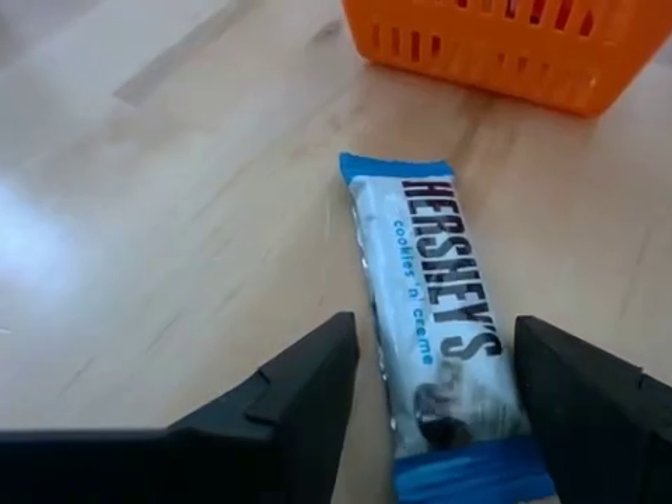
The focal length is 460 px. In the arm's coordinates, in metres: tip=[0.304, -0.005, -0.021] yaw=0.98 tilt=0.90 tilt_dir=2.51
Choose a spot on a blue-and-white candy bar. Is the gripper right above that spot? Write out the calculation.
Blue-and-white candy bar: pixel (436, 315)
Where the gripper would land: (436, 335)
Offset right in the picture ≈ -0.002 m
Offset up in the picture ≈ 0.000 m
Picture right, in the arm's axes = (cos(yaw), sin(yaw)) = (cos(0.98), sin(0.98)) = (0.557, 0.830)
Picture up, in the arm's axes = (-sin(yaw), cos(yaw)) = (-0.830, 0.557)
Move = offset right × picture right + offset up × picture up = -0.002 × (0.557, 0.830) + 0.000 × (-0.830, 0.557) = (-0.001, -0.002) m
New position = tip + move = (0.304, -0.005) + (-0.001, -0.002) = (0.303, -0.007) m
Length of the move = √((-0.001)² + (-0.002)²) = 0.002 m
Lined up (within 0.02 m)? 0.002 < 0.02, so yes
